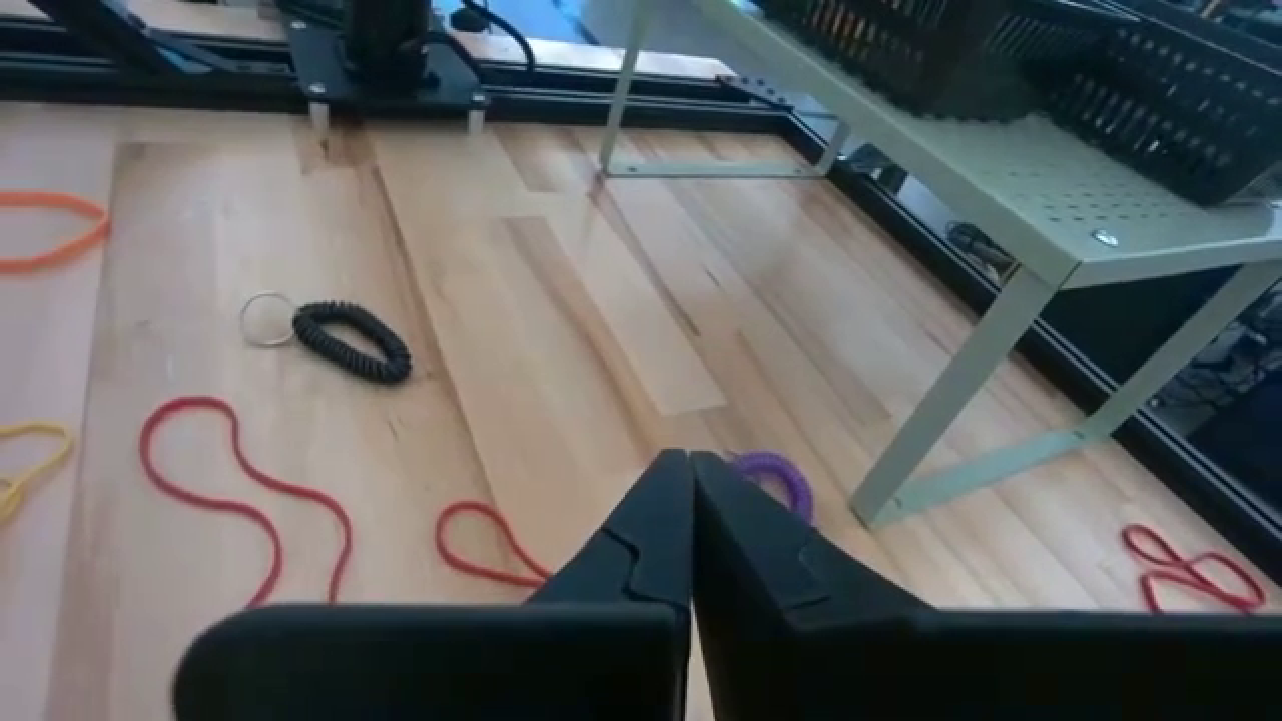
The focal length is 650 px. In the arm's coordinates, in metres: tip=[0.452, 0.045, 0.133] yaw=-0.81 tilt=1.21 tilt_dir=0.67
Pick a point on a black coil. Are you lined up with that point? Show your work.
Black coil: pixel (353, 343)
Spot straight below the gripper: below the image
Gap right in the image ≈ -0.114 m
Gap up in the image ≈ 0.164 m
Image right, in the arm's axes = (cos(yaw), sin(yaw)) = (cos(-0.81), sin(-0.81)) = (0.689, -0.724)
Image up, in the arm's axes = (-sin(yaw), cos(yaw)) = (0.724, 0.689)
Move = gap right · image right + gap up · image up = -0.114 · (0.689, -0.724) + 0.164 · (0.724, 0.689) = (0.040, 0.196) m
Goal = tip + move = (0.452, 0.045) + (0.040, 0.196) = (0.492, 0.241) m
Length of the move = √(0.040² + 0.196²) = 0.200 m
Lined up (within 0.02 m)? 0.200 ≥ 0.02, so no
